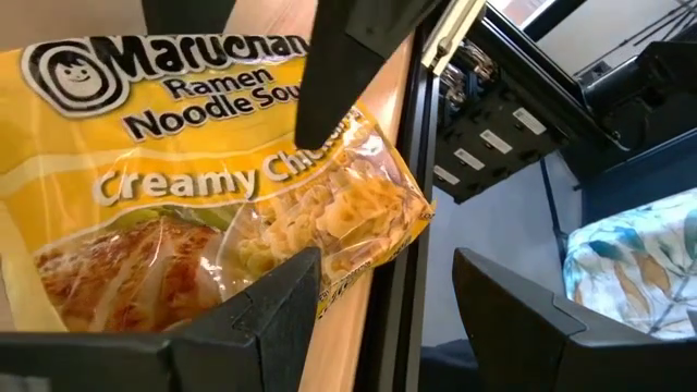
How do the point at column 537, row 227 and the point at column 143, row 118 compare, which is closer to the camera?
=> The point at column 143, row 118.
Depth reading at the point at column 298, row 302?
=> 0.081 m.
What distance is there between the point at column 71, row 134 and the point at column 543, row 141?
=> 0.459 m.
Depth of the point at column 71, row 134 from the viewer?
=> 0.106 m.
What's the distance from my viewpoint to the point at column 332, row 332?
=> 0.126 m.
